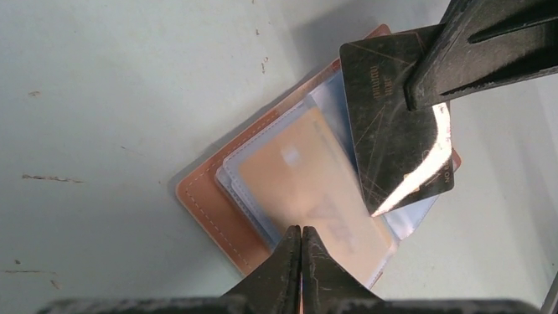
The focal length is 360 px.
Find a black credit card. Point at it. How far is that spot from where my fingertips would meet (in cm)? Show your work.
Where the fingertips would meet: pixel (301, 234), depth ≈ 14.9 cm
Black credit card: pixel (400, 136), depth ≈ 17.9 cm
Ahead = object depth - fingertip depth = 17.9 - 14.9 = 3.0 cm
Right of the fingertips ≈ 4.9 cm
Down from the fingertips ≈ -4.5 cm
Total distance = sqrt(ahead^2 + right^2 + down^2) = sqrt(3.0^2 + 4.9^2 + (-4.5)^2) = 7.3 cm
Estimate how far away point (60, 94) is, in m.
0.116
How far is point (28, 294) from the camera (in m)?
0.107
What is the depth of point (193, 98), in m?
0.142
